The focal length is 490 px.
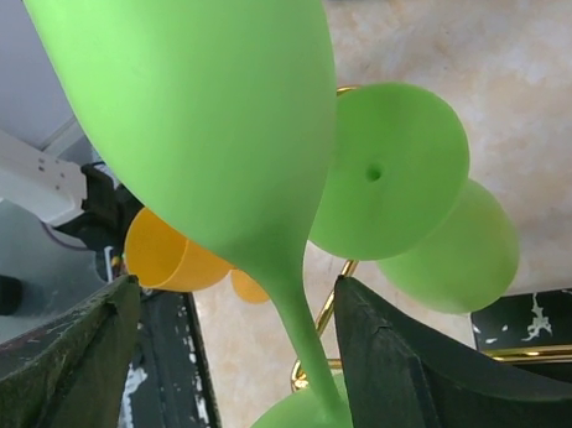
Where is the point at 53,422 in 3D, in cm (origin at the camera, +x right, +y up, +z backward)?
(-3.9, -3.5, -7.7)

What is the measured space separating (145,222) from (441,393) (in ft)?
1.367

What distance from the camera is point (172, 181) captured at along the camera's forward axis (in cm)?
12.5

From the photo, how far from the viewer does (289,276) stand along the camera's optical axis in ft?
0.462

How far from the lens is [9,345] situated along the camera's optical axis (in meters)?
0.086

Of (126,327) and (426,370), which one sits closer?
(426,370)

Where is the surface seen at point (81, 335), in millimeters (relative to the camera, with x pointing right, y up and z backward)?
(-41, -24, -93)

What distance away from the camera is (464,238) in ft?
0.833

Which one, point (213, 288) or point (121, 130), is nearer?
point (121, 130)

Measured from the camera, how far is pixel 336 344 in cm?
50.2

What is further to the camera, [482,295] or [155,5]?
[482,295]

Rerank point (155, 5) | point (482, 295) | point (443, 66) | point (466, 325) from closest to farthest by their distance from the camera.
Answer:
point (155, 5) < point (482, 295) < point (466, 325) < point (443, 66)

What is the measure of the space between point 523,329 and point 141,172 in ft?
1.251

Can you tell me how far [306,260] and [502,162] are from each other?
22.0cm

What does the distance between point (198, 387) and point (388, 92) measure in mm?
472

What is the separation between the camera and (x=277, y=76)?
11.9cm

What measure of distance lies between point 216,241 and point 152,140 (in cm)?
3.3

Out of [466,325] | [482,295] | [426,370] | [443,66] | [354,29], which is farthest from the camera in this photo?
[354,29]

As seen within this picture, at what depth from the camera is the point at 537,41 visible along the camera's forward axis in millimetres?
482

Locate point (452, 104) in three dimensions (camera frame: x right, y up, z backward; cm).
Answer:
(17.0, 11.2, -50.9)

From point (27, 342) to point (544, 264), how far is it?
0.435 meters

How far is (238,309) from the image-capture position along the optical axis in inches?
22.72

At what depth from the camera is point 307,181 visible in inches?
5.23
